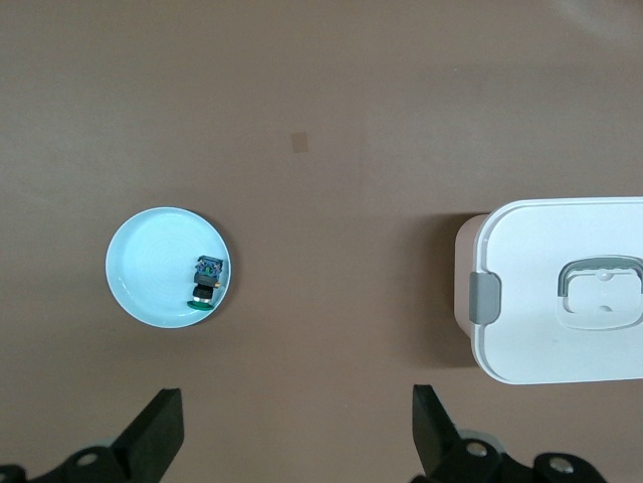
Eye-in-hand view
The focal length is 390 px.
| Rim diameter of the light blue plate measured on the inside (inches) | 6.9 |
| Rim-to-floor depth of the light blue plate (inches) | 0.6 |
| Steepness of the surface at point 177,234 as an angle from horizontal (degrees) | 2 |
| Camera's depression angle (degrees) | 84 |
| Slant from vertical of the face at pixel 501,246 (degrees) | 88 |
